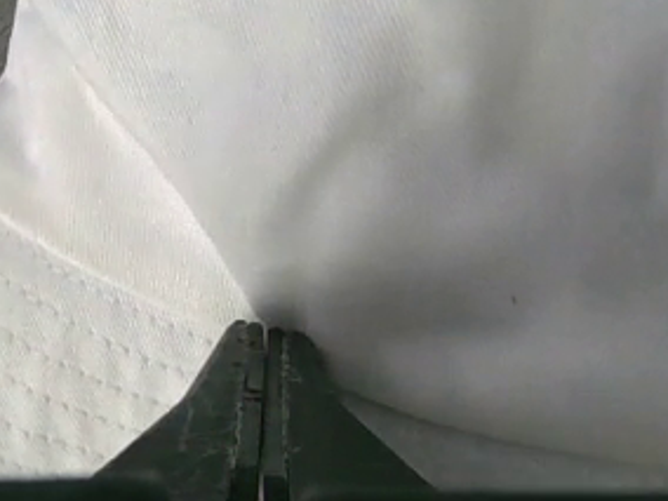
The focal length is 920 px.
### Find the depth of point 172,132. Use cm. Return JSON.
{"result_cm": 14.8}

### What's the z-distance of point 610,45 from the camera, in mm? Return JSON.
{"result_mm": 125}

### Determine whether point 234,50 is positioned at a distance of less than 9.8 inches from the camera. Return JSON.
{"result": true}

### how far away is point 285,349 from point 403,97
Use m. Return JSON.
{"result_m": 0.039}

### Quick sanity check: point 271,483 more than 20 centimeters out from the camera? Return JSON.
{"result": false}

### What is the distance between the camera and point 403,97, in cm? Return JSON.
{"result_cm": 13.2}

